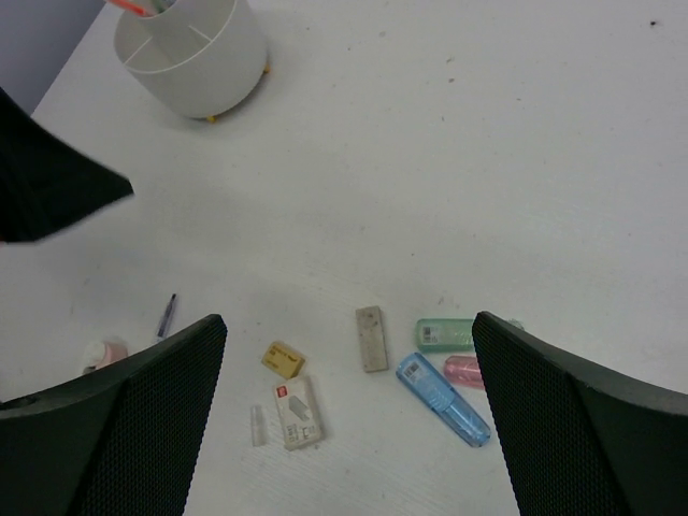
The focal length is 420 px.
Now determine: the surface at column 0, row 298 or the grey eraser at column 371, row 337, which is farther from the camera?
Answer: the surface at column 0, row 298
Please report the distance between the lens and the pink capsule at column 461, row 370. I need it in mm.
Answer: 331 millimetres
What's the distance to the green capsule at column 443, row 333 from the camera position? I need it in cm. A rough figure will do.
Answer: 34 centimetres
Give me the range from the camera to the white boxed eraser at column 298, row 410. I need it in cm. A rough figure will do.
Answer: 35 centimetres
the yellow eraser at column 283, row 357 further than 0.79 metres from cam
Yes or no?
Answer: no
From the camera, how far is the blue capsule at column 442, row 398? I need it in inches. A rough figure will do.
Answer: 13 inches
